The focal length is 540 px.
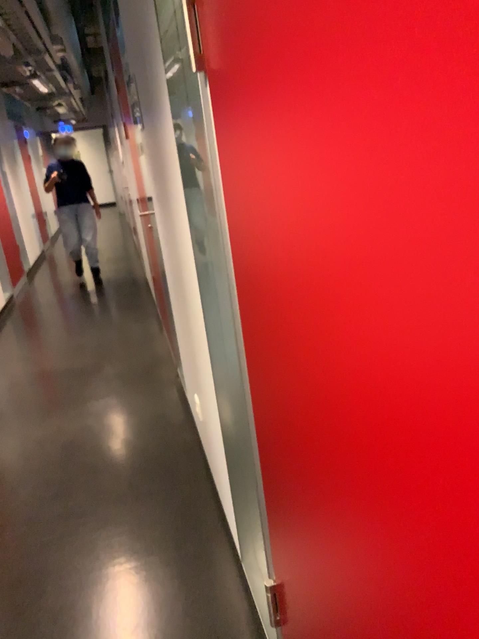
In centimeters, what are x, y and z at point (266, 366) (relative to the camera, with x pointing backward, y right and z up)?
(-84, 4, -9)

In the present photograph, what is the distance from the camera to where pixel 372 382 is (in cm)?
46

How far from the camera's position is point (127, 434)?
9.30 ft

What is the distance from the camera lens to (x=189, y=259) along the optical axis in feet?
5.88

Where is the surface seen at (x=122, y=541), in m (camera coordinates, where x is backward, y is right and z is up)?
(-2.06, -0.44, -0.88)

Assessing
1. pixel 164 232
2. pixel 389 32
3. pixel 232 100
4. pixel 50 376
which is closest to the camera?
pixel 389 32

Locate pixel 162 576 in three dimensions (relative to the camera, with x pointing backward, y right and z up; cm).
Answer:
(-186, -26, -91)

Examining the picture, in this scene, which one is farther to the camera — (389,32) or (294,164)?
(294,164)

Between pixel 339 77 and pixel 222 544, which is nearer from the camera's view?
pixel 339 77

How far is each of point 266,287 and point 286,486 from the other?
35 centimetres

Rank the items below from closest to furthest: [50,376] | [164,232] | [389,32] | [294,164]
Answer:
[389,32] → [294,164] → [164,232] → [50,376]

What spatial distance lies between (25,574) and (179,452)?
0.85 metres

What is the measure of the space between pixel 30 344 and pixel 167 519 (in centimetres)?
277

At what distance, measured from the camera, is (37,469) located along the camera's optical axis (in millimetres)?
2631

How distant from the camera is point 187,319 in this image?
2.13m

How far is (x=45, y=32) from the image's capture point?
3.49 meters

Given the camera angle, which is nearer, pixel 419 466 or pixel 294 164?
pixel 419 466

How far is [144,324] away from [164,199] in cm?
315

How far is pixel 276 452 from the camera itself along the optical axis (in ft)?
2.92

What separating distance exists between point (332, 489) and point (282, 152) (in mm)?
383

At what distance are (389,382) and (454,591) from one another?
15 cm

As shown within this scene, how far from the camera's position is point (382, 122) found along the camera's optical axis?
13.9 inches

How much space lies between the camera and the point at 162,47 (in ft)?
4.32
